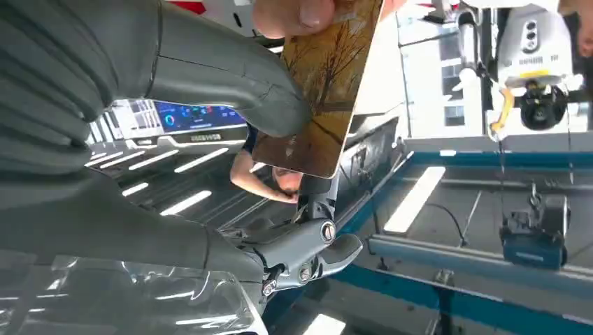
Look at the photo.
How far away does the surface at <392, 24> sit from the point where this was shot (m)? 5.323 m
